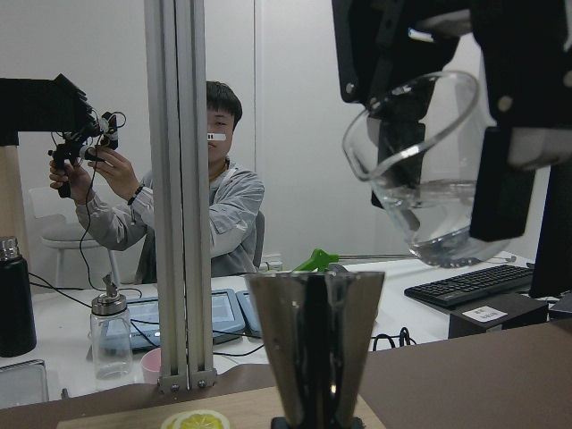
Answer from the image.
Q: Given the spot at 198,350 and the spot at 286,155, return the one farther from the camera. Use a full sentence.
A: Between the spot at 198,350 and the spot at 286,155, the object deeper in the scene is the spot at 286,155.
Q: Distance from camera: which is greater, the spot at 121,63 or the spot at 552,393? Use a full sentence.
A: Of the spot at 121,63 and the spot at 552,393, the camera is farther from the spot at 121,63.
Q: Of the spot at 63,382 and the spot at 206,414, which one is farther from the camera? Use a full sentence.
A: For the spot at 206,414 versus the spot at 63,382, the deeper object is the spot at 63,382.
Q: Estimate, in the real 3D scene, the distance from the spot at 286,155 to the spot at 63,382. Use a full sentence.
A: The direct distance between the spot at 286,155 and the spot at 63,382 works out to 1961 millimetres.
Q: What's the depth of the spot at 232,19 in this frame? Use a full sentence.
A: Relative to the camera, the spot at 232,19 sits at a depth of 2303 millimetres.
